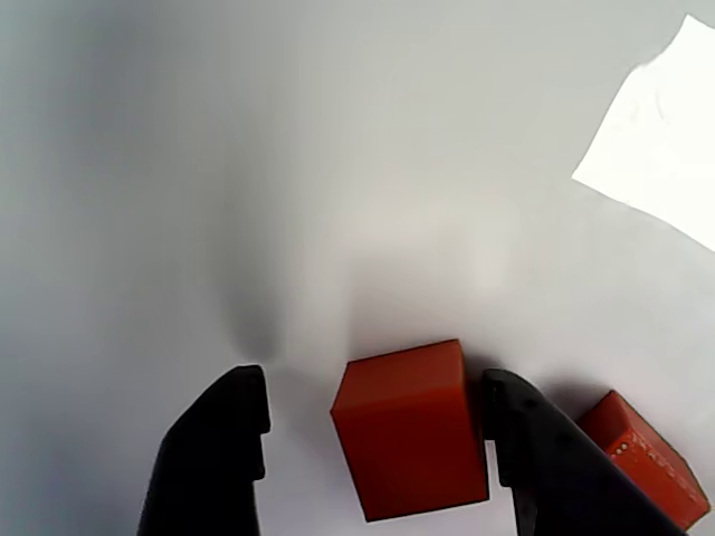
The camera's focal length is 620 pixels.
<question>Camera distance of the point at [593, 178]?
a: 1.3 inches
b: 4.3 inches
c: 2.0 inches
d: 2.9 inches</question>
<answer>b</answer>
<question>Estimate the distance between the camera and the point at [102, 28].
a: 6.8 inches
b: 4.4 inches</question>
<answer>b</answer>
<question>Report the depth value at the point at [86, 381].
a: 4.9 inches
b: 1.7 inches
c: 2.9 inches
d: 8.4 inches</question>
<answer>a</answer>
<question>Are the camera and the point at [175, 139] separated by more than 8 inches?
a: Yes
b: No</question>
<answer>b</answer>
